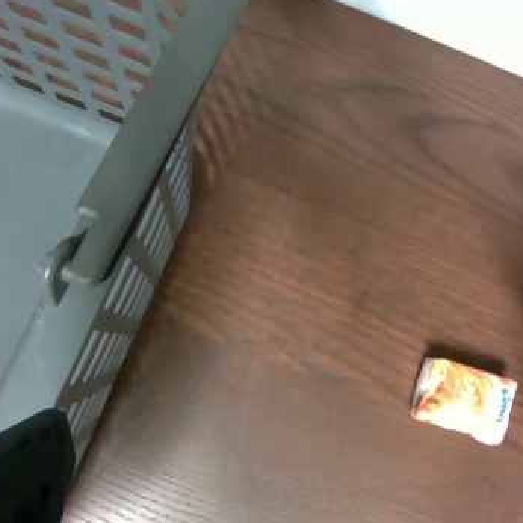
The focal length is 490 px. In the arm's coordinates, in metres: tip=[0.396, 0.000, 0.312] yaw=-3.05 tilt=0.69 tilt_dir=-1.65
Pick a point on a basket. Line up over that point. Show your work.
Basket: at (5, 99)
Where the gripper would land: (243, 391)
Offset right in the picture ~ -0.203 m
Offset up in the picture ~ 0.231 m
Picture right, in the arm's axes = (cos(yaw), sin(yaw)) = (cos(-3.05), sin(-3.05)) = (-0.996, -0.091)
Picture up, in the arm's axes = (-sin(yaw), cos(yaw)) = (0.091, -0.996)
Move = offset right * picture right + offset up * picture up = -0.203 * (-0.996, -0.091) + 0.231 * (0.091, -0.996) = (0.223, -0.212) m
Target = tip + move = (0.396, 0.000) + (0.223, -0.212) = (0.619, -0.212) m
Distance to move = sqrt(0.223**2 + (-0.212)**2) = 0.308 m
Lined up before moving (within 0.02 m)? 0.308 >= 0.02, so no
